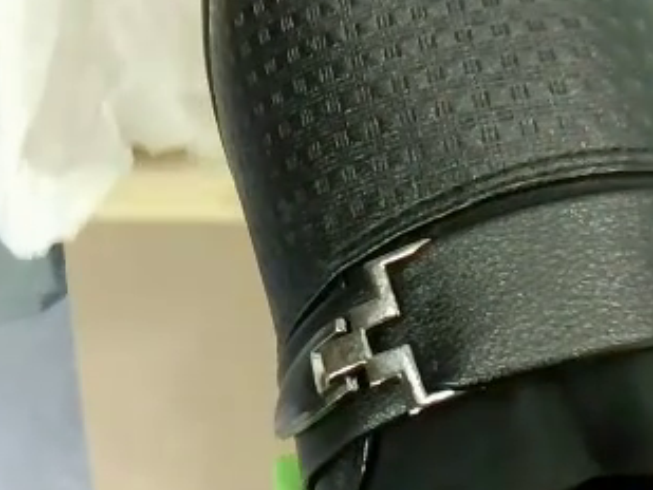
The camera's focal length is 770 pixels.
The depth offset of the spot at 123,20 relative to the spot at 461,404 is 22.8 centimetres.
From the lens, the spot at 60,45 is about 25.3 centimetres away.
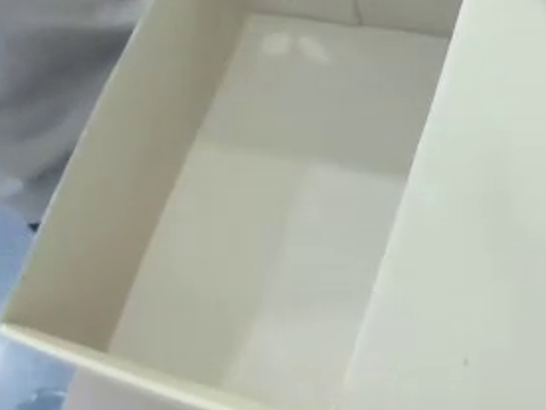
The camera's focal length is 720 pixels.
The depth offset of the spot at 230,319 relative to the spot at 341,405 is 16.4 centimetres.
From the lens, the spot at 402,12 is about 53.0 centimetres away.
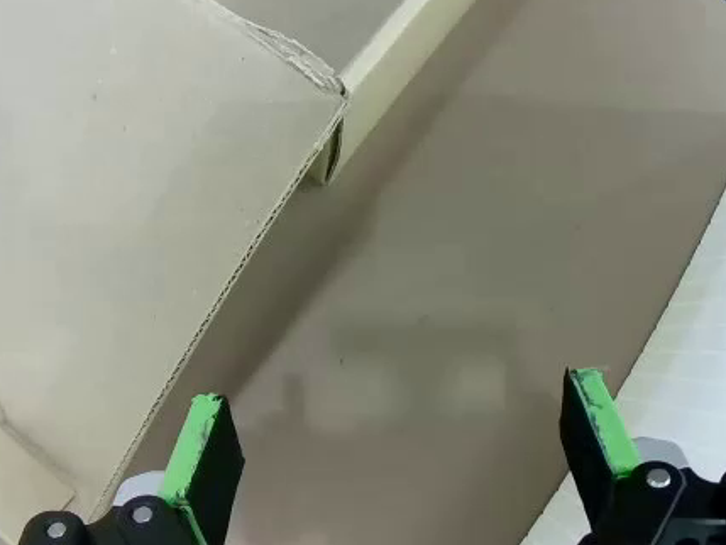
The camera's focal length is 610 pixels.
The depth offset of the spot at 82,511 relative to the spot at 662,500 is 15.4 centimetres.
From the lens, the spot at 711,192 is about 27.9 centimetres away.
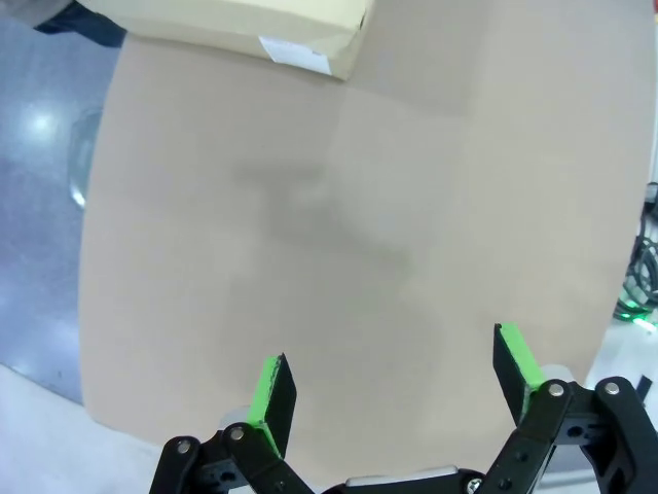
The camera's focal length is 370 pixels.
The depth offset of the spot at 94,451 relative to the spot at 252,128 is 109.4 centimetres.
From the lens, the spot at 439,381 is about 36.8 centimetres away.
